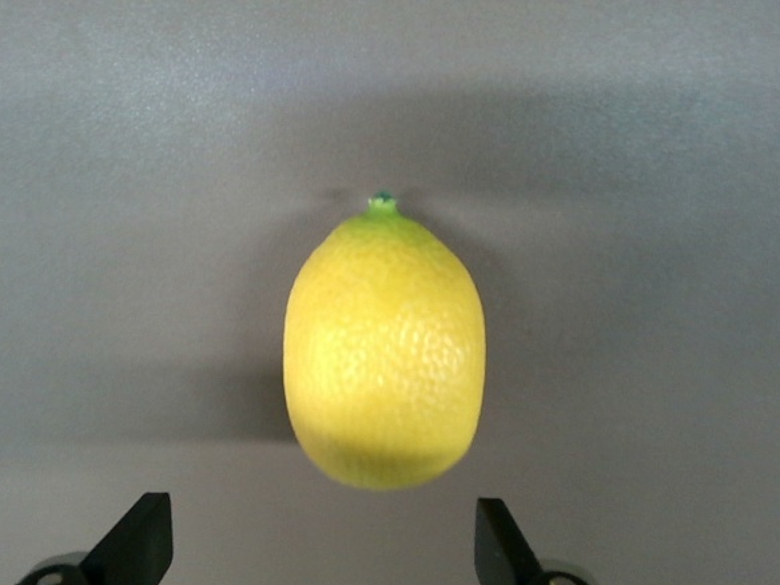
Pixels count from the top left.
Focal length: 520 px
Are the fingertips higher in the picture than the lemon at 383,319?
No
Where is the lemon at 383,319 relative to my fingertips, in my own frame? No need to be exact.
Right: 2 centimeters, up: 7 centimeters, back: 2 centimeters
